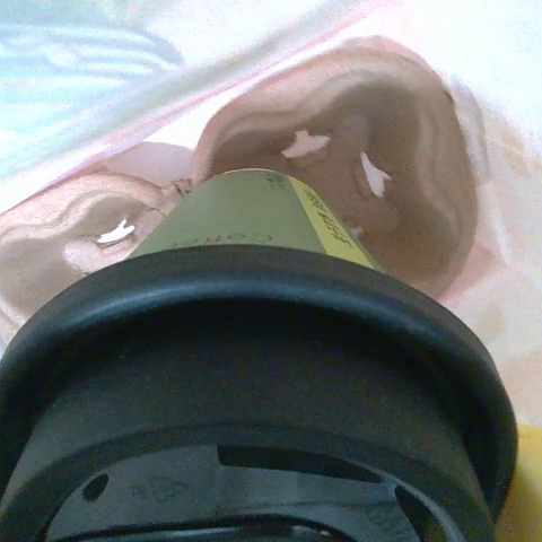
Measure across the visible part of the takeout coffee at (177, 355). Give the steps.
True size ≈ 6.6 cm
Edges: (5, 355), (488, 355)
Size in pixels = 488 - 5 = 483 px
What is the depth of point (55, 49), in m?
0.286
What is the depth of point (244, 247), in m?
0.058
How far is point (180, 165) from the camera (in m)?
0.267
